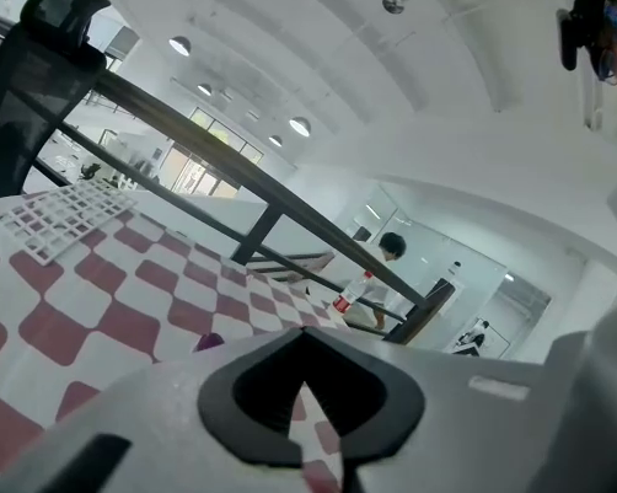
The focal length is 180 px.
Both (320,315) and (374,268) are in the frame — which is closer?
(320,315)

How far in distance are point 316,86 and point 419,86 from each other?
220.8 centimetres

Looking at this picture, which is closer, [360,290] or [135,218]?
[135,218]

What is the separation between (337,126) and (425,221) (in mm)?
3335

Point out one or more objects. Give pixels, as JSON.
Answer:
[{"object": "eggplant", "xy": [207, 342]}]

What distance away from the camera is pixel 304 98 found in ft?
12.765

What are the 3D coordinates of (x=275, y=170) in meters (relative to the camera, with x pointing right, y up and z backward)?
(-0.967, 2.302, -5.279)

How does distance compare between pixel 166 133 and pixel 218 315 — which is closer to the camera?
pixel 218 315

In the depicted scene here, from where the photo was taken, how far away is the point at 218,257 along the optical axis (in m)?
0.554

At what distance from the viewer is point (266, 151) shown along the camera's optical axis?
16.765 feet

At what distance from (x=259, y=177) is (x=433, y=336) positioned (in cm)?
403.4

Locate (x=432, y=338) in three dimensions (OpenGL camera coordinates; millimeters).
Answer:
(2371, -1767, -3022)

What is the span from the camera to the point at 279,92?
3887 millimetres

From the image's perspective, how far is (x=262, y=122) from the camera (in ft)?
15.562

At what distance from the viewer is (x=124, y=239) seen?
315 millimetres

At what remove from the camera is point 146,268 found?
0.313m

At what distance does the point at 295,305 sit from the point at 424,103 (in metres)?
4.080

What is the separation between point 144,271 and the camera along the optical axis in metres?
0.304
